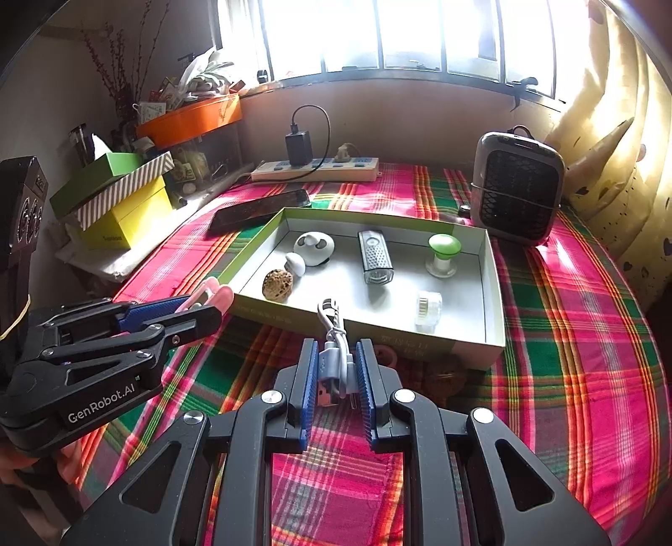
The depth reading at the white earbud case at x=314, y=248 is 266 millimetres.
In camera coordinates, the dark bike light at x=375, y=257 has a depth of 236 millimetres.
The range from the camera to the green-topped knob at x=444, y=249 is 224 millimetres.
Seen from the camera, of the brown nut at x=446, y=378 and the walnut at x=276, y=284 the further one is the walnut.
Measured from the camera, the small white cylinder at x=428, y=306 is 186 millimetres away.
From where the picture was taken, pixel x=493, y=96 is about 365 millimetres away.
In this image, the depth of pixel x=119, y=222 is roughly 338 millimetres.
